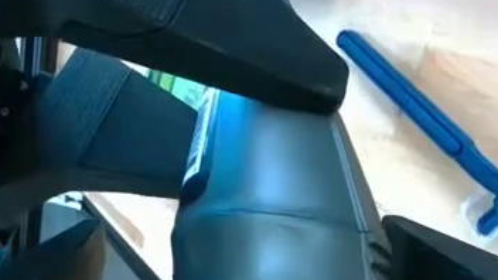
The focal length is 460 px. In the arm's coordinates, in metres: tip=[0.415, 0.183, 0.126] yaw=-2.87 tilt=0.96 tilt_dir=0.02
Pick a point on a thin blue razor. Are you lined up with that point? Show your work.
Thin blue razor: at (453, 125)
Where the gripper would land if it went straight down: (485, 187)
Error right in the picture ≈ -0.015 m
Error up in the picture ≈ 0.023 m
Picture right, in the arm's axes = (cos(yaw), sin(yaw)) = (cos(-2.87), sin(-2.87)) = (-0.963, -0.268)
Picture up, in the arm's axes = (-sin(yaw), cos(yaw)) = (0.268, -0.963)
Move = error right × picture right + error up × picture up = -0.015 × (-0.963, -0.268) + 0.023 × (0.268, -0.963) = (0.021, -0.018) m
Goal = tip + move = (0.415, 0.183) + (0.021, -0.018) = (0.436, 0.165) m
Distance to move = √(0.021² + (-0.018)²) = 0.028 m
Lined up (within 0.02 m)? 0.028 ≥ 0.02, so no
